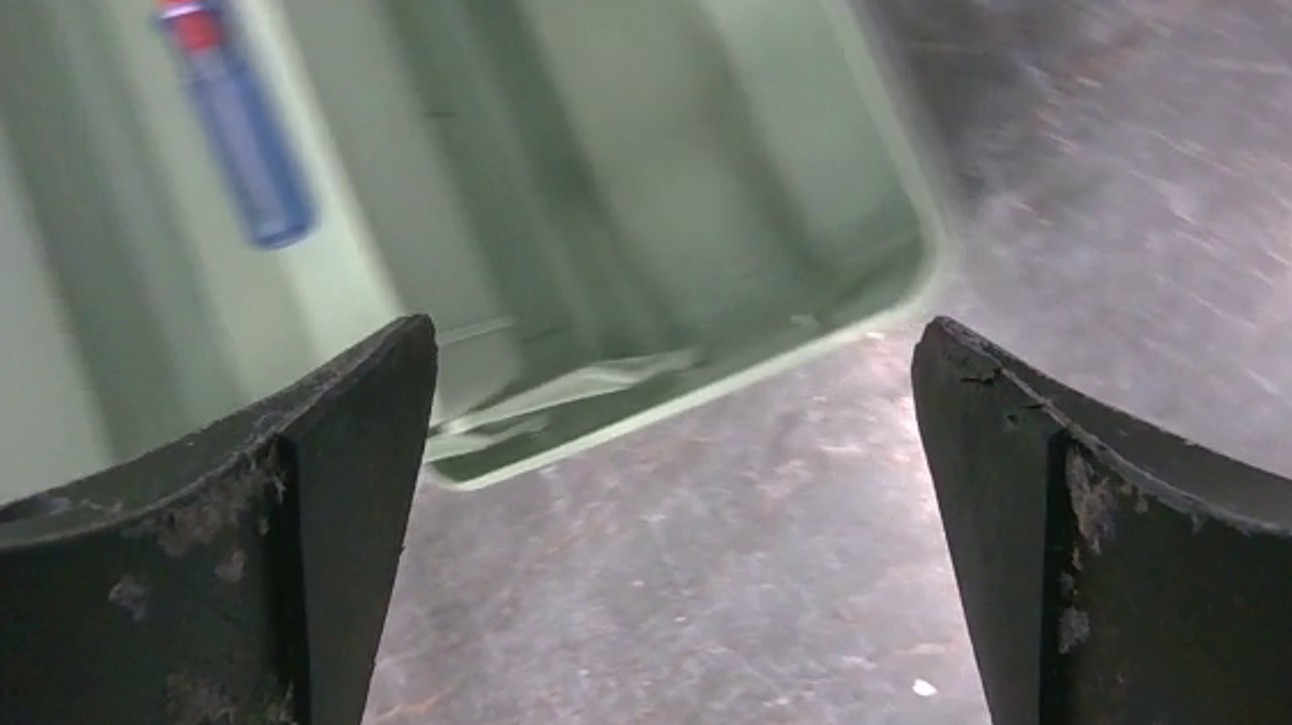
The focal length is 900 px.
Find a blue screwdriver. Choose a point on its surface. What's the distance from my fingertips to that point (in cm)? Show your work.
Where the fingertips would meet: at (671, 341), depth ≈ 14.9 cm
Blue screwdriver: at (242, 127), depth ≈ 32.0 cm
Ahead = object depth - fingertip depth = 32.0 - 14.9 = 17.1 cm
Right of the fingertips ≈ -15.6 cm
Down from the fingertips ≈ -5.6 cm
Distance = √(ahead² + right² + down²) = √(17.1² + (-15.6)² + (-5.6)²) = 23.8 cm
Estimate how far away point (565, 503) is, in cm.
44.4
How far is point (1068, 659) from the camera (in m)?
0.093
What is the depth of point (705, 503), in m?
0.406
